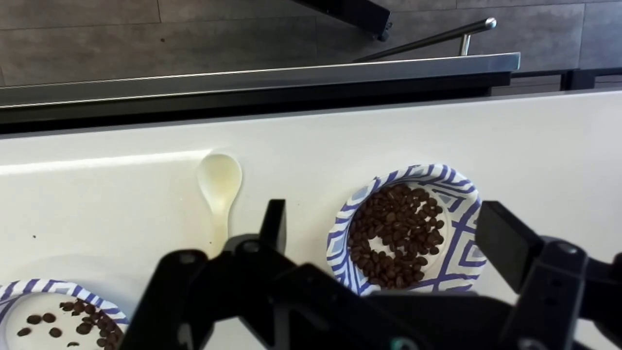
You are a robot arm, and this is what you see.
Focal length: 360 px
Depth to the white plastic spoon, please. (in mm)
309
